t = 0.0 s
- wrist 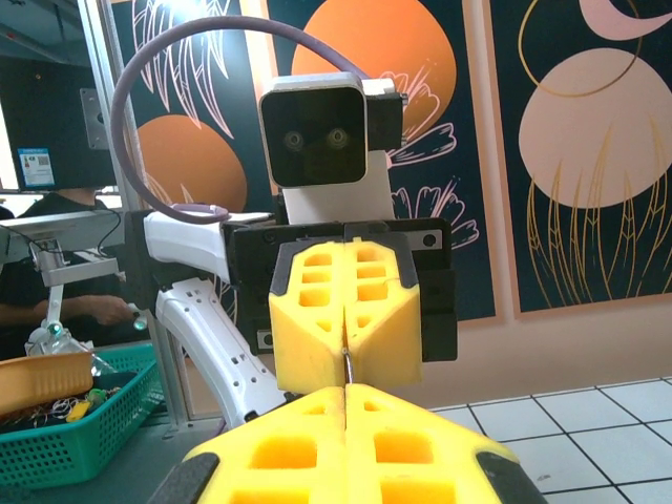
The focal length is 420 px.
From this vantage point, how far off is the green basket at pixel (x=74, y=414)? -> 23.3 inches.
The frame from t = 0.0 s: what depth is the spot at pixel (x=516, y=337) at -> 28.2 inches.
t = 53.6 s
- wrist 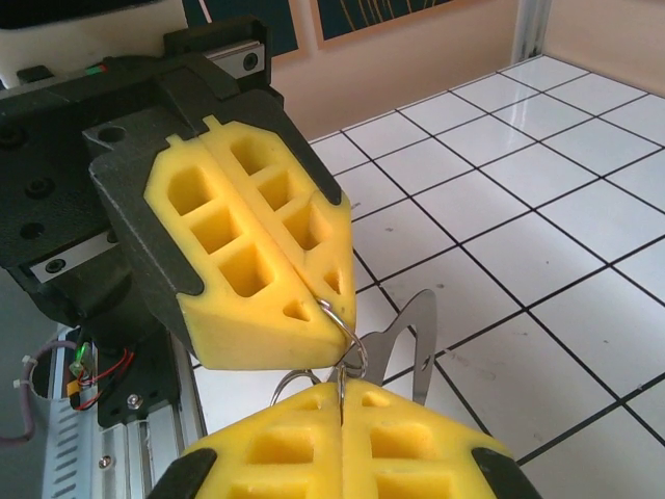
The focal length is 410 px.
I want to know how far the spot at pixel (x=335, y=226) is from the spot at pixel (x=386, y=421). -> 2.0 inches.
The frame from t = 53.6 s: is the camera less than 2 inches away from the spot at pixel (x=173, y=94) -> No.
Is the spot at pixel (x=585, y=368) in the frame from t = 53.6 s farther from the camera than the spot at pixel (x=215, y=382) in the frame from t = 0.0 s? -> No.
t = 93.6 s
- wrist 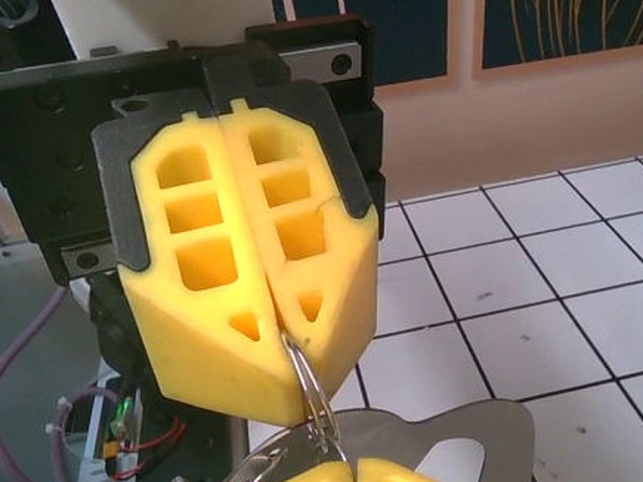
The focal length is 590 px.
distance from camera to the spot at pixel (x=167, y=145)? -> 4.8 inches.
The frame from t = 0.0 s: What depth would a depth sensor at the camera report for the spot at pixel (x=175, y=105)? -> 27.2 inches.
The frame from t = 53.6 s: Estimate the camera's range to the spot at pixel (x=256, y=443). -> 2.7 inches.
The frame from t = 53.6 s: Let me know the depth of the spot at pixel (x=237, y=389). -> 14.3 inches.
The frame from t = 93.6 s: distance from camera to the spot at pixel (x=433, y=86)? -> 27.7 inches.
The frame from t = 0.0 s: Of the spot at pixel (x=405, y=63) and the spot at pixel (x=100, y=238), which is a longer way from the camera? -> The spot at pixel (x=100, y=238).
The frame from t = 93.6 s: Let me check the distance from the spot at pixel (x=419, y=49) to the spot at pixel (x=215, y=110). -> 23.4 inches.
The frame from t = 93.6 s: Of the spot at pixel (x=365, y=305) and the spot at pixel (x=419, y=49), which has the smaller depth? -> The spot at pixel (x=365, y=305).
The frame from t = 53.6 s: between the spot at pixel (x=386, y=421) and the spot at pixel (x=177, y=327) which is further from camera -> The spot at pixel (x=177, y=327).
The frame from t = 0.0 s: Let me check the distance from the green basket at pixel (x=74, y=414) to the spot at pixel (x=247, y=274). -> 22.4 inches.
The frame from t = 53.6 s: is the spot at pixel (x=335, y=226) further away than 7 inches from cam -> No.
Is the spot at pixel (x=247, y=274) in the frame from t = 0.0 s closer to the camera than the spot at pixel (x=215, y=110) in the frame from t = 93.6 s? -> No.
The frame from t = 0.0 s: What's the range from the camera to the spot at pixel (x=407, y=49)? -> 26.0 inches.
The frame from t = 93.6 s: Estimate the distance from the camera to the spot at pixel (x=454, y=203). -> 26.8 inches.
